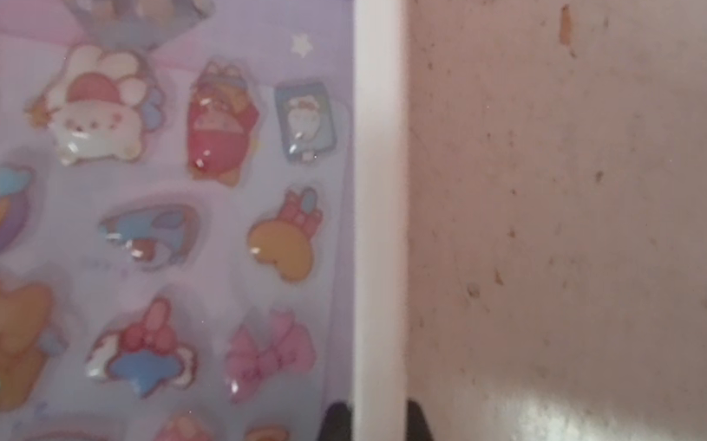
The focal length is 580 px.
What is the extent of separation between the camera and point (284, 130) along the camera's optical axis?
11.5 centimetres

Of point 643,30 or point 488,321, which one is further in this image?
point 488,321

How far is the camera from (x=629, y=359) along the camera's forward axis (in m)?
0.12

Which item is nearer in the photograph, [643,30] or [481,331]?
[643,30]

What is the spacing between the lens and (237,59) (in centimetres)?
11.0

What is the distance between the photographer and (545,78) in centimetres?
11.3

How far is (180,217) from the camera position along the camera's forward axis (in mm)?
112

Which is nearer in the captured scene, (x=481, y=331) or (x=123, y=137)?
(x=123, y=137)

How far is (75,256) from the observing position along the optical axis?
0.11m

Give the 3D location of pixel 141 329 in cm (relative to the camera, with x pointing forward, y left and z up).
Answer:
(11.3, 3.8, -1.7)

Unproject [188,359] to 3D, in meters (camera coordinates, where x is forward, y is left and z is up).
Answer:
(0.116, 0.030, -0.023)

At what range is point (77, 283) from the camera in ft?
0.35

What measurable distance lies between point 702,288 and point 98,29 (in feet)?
0.39

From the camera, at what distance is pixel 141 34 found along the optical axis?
0.339ft

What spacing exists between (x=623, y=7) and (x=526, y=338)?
0.216 feet

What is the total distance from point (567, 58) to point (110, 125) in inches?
3.42

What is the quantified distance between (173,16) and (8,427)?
0.230 ft

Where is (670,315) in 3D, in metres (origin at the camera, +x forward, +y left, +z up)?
(0.115, -0.061, -0.016)

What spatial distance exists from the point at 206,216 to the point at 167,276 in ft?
0.04

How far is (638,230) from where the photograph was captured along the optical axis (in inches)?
4.46

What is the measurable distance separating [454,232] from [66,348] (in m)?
0.08
